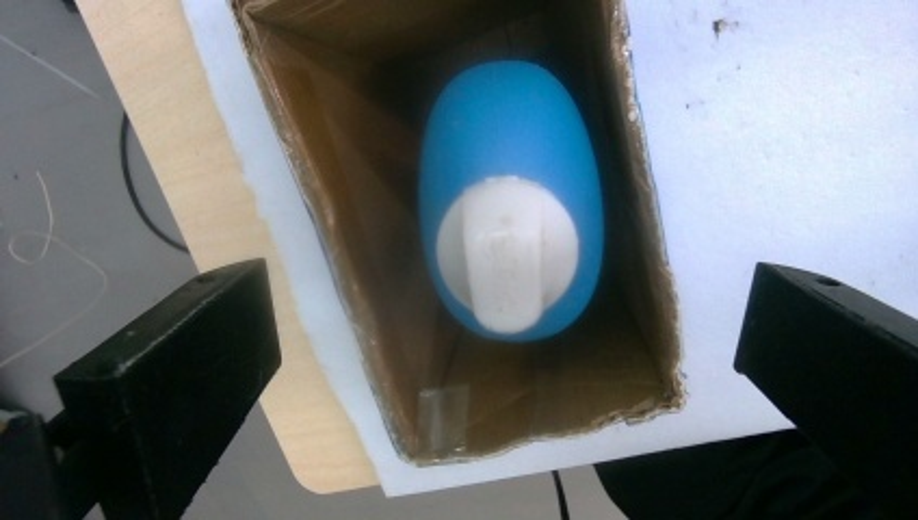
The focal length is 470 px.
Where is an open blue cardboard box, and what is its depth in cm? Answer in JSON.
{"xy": [453, 423], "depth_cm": 17.1}
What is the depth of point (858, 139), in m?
0.26
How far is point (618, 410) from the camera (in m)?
0.15
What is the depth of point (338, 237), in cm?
14.9
